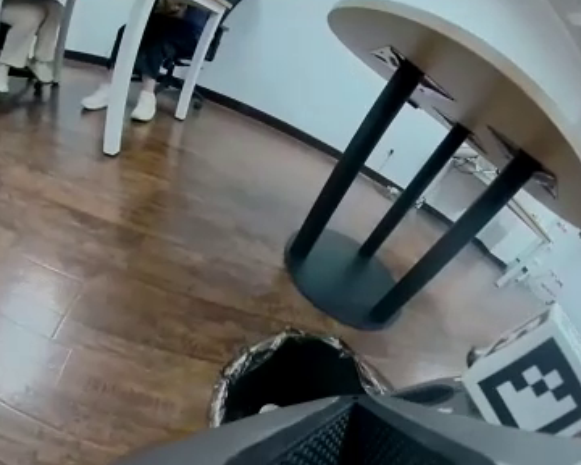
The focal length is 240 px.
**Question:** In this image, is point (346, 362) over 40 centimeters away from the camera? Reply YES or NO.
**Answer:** NO.

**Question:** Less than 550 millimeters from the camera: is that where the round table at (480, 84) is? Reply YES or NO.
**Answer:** YES.

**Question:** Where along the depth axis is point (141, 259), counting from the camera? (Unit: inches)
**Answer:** 26.8

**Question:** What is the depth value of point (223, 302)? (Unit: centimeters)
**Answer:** 66.7

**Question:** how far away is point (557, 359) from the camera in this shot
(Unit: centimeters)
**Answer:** 6.3

